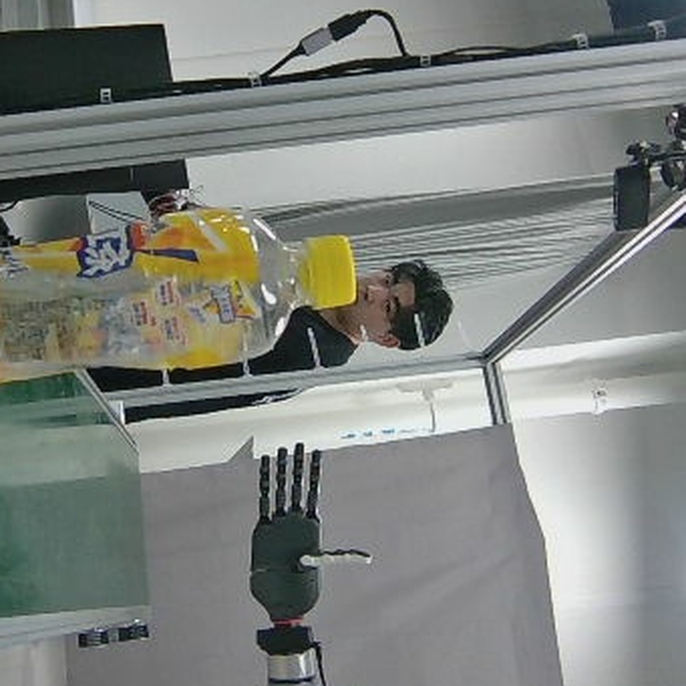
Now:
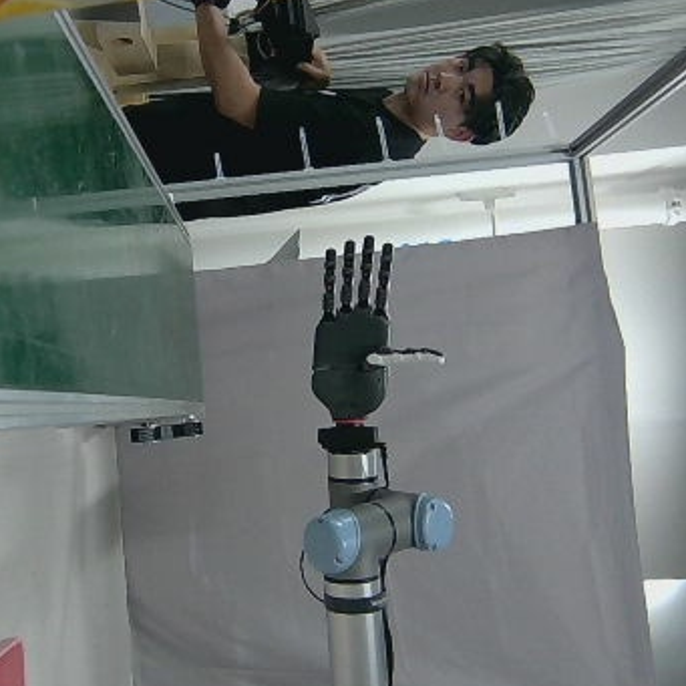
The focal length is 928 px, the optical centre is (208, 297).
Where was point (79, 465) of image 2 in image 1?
[29, 670]
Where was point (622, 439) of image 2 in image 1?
[549, 631]
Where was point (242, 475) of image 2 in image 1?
[189, 676]
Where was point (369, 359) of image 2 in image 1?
[302, 560]
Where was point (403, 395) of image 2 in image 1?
[341, 592]
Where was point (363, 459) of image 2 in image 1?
[300, 659]
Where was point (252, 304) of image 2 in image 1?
[197, 505]
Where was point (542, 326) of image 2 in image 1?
[467, 522]
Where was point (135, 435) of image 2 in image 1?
[83, 640]
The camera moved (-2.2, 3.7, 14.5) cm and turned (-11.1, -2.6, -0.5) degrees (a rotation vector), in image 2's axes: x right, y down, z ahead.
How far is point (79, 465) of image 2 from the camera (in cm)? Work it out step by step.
In image 1: (29, 670)
Lens distortion: small
Corrected for the turn = (29, 670) rotated by (11.1, 2.6, 0.5) degrees = (79, 471)
Shift in y = 471 − 465 = 6 px, too small to triangulate
Depth by eye ≈ 144.1 cm
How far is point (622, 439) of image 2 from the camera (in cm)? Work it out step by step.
In image 1: (549, 631)
Lens distortion: small
Corrected for the turn = (549, 631) rotated by (11.1, 2.6, 0.5) degrees = (577, 446)
Shift in x = 577 − 622 = -45 px
Pixels from centre = 577 − 208 = 369 px
Depth = (focal length × move right − pixels from centre × move ahead) ÷ shift = (928 × (-2.2) − 369 × 14.5) ÷ (-45) = (-2041.6 − 5350.5) ÷ (-45) = -7392.1 ÷ (-45) = 164.3 cm
